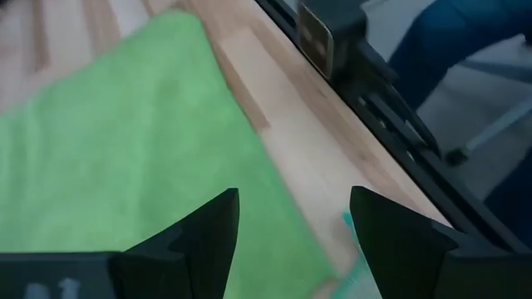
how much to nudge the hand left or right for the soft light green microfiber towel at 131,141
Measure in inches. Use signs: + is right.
-5

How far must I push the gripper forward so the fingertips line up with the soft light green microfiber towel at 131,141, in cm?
12

